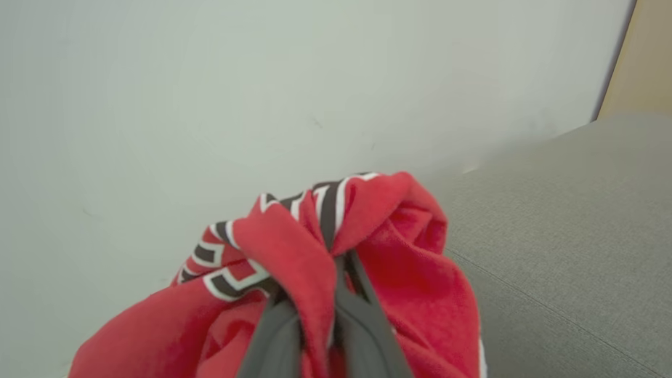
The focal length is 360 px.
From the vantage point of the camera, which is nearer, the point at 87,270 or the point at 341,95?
the point at 87,270

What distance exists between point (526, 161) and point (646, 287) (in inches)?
13.63

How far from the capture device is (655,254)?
1.493 ft

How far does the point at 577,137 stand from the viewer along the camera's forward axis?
820 millimetres

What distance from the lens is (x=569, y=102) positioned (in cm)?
135.3

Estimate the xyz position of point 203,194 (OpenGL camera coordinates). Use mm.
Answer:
(-242, -10, -634)

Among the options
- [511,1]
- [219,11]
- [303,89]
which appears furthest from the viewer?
[511,1]

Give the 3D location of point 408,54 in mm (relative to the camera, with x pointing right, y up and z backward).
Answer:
(156, 291, -808)

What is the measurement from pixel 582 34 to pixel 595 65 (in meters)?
0.21

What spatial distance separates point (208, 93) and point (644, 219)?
0.68 metres

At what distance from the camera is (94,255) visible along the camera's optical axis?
1.815 ft

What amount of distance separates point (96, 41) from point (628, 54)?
1.51 metres

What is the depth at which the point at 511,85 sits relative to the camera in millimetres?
1088

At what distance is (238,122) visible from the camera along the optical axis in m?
0.63

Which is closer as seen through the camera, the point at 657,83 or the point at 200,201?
the point at 200,201

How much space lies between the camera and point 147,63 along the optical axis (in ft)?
1.68

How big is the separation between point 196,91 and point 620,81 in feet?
4.57

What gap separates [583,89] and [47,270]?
1.68 m

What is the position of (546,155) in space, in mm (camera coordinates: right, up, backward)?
(420, 65, -739)

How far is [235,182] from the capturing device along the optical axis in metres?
0.67

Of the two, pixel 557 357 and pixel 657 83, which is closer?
pixel 557 357

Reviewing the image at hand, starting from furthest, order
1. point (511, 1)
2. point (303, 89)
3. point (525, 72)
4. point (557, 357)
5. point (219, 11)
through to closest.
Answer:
point (525, 72), point (511, 1), point (303, 89), point (219, 11), point (557, 357)

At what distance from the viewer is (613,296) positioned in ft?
1.35
